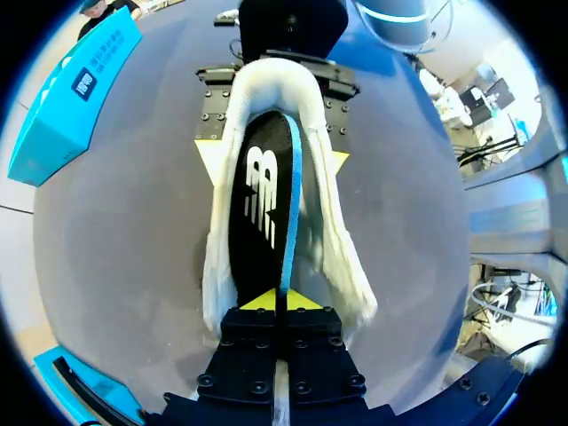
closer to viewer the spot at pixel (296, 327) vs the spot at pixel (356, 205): spot at pixel (296, 327)
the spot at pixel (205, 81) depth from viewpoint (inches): 4.2
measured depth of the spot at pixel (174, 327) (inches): 6.2
